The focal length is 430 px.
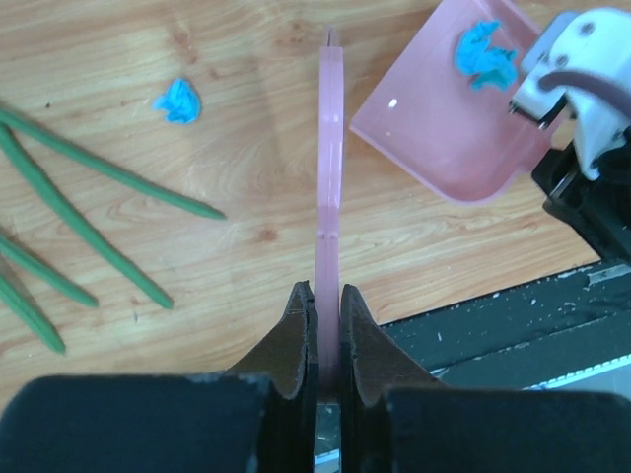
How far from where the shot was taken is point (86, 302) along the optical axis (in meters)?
0.373

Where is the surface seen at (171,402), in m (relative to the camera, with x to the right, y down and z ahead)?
(-0.011, 0.013, 0.032)

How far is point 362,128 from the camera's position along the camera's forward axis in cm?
35.3

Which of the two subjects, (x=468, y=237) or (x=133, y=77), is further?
(x=468, y=237)

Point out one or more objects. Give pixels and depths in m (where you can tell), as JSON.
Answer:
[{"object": "brush", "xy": [329, 158]}, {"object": "table", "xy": [245, 232], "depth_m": 0.383}]

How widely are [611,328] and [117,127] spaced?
52.7cm

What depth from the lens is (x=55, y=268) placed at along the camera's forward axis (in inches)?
14.58

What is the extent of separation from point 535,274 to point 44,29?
48.5 cm

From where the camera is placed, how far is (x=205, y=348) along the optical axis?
0.402 meters

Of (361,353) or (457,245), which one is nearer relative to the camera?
(361,353)

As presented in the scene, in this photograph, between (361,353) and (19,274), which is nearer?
(361,353)

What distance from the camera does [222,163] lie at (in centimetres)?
36.8

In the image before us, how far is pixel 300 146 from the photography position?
37.3 centimetres

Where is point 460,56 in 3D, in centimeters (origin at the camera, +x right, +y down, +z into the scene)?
(11.3, -14.0, 32.6)

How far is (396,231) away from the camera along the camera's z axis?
400 millimetres

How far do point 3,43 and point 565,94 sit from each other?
388 mm

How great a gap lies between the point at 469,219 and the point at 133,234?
307mm

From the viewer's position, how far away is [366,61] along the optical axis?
365 mm
